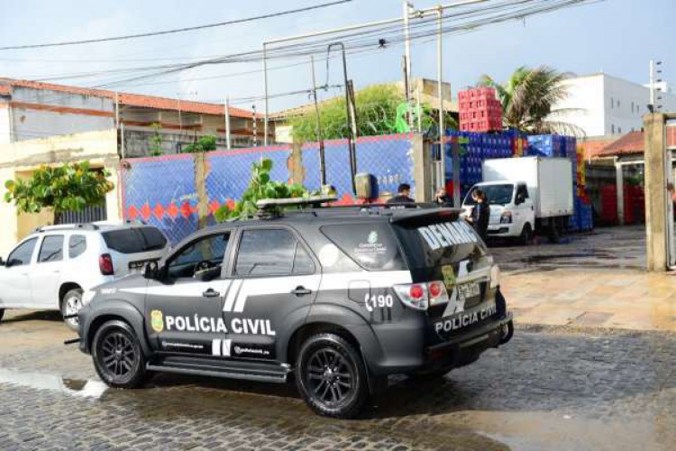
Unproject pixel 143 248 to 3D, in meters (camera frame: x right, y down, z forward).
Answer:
(-3.09, 0.37, 11.58)

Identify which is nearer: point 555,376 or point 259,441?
point 259,441

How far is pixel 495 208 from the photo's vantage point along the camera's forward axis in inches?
808

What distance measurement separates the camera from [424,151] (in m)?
15.9

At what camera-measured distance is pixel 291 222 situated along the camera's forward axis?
255 inches

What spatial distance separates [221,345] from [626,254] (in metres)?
13.3

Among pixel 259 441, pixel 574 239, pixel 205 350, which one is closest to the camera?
pixel 259 441

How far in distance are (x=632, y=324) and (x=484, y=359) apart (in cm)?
272

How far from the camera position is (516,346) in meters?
8.48

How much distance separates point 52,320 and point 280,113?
1644 inches

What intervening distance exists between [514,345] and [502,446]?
11.4 feet

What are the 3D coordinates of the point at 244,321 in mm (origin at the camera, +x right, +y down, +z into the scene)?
(-828, 852, 6461)

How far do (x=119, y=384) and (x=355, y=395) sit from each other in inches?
110

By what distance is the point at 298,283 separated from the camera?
6172 millimetres

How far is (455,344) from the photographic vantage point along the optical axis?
5.82 metres

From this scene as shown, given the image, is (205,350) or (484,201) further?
(484,201)

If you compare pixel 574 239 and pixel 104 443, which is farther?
pixel 574 239

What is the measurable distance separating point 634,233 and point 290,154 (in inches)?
540

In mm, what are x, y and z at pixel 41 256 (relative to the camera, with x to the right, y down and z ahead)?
(-4747, 499, 11672)

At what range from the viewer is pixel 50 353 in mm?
9672

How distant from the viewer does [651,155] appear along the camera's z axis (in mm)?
13430

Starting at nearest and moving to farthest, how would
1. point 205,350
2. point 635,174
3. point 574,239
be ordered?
point 205,350 < point 574,239 < point 635,174

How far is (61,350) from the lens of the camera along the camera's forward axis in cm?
981
